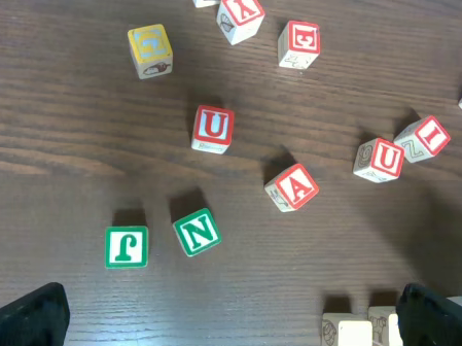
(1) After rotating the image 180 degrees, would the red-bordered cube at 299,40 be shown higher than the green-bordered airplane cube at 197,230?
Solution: no
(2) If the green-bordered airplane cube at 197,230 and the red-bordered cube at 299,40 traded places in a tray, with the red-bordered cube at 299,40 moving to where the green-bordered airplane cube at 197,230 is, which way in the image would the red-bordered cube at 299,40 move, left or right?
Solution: left
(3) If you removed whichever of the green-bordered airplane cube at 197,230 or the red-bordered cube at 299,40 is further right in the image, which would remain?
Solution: the green-bordered airplane cube
